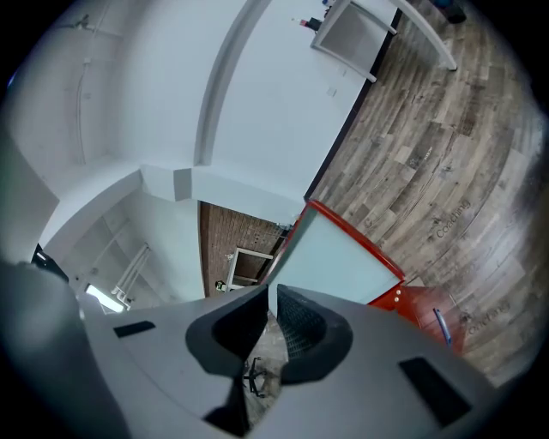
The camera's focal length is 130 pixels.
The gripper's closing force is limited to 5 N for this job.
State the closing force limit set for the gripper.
The gripper's closing force is limited to 5 N.
I need the actual distance from the surface at [204, 289] to the surface at [307, 131], not the on-screen one.
~4.62 m
Straight-line distance, the surface at [165, 299] to the surface at [177, 235]?
~4.26 m
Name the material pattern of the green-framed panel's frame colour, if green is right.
The frame is red, not green.
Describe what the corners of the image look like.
Dark, with fisheye vignetting.
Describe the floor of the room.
The floor has a wood-plank look in mixed brown and grey tones.
distance from the point at [236, 244] to the surface at [217, 208]?
~0.79 m
